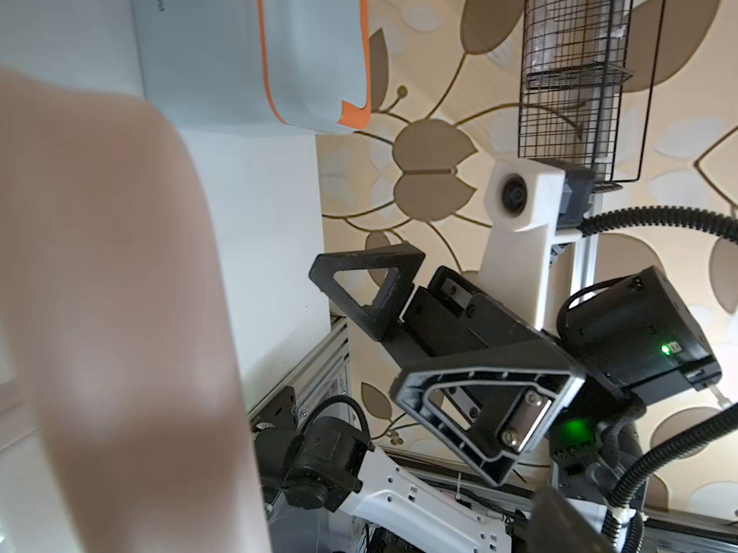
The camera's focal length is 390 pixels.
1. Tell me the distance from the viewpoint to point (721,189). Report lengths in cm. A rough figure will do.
51
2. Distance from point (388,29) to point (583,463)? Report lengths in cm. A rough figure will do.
59
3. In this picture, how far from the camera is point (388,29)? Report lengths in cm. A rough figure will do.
61
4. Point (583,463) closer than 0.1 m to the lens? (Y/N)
N
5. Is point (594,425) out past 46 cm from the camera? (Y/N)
N
